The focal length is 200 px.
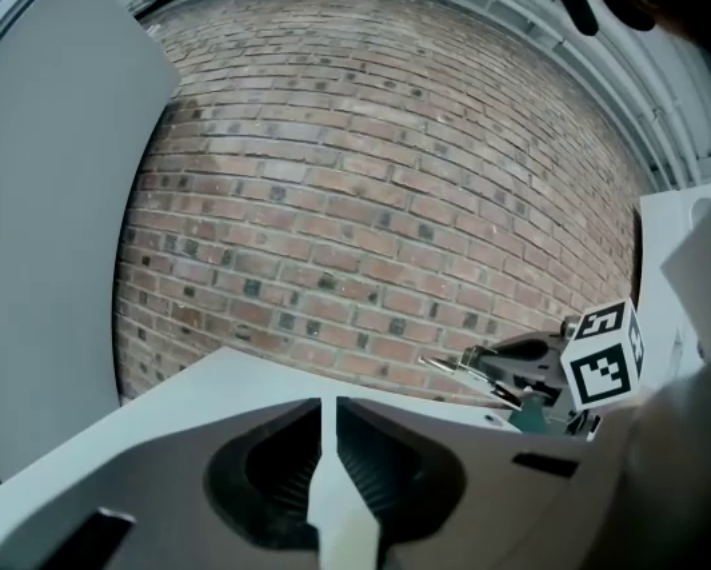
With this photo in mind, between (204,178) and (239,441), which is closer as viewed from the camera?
(239,441)

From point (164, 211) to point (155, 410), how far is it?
0.525m

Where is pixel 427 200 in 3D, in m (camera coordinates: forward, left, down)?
(0.475, -0.178, -0.206)

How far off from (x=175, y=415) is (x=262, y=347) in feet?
0.885

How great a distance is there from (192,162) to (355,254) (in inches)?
20.69

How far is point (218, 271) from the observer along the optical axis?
1.426 ft

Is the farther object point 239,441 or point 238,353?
point 238,353

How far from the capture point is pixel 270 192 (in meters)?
0.440

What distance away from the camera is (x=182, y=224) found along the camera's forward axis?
419 mm

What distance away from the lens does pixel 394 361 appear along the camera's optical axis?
1.584 feet

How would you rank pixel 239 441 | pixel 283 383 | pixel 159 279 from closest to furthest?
pixel 239 441, pixel 283 383, pixel 159 279

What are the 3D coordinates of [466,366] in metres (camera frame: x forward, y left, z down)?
(0.254, -0.157, 0.110)

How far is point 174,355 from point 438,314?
74.3cm

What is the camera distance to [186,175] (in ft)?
1.355

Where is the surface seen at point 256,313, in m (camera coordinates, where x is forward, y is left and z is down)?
(0.448, 0.238, 0.066)

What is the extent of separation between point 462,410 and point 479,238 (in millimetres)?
454

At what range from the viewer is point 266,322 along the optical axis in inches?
17.75

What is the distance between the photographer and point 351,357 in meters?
0.473

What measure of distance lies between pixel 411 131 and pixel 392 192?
193 mm

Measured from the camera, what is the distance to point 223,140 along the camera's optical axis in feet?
1.378

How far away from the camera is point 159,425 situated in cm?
15.5

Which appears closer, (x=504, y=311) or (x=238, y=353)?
(x=238, y=353)

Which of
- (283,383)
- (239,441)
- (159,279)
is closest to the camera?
(239,441)
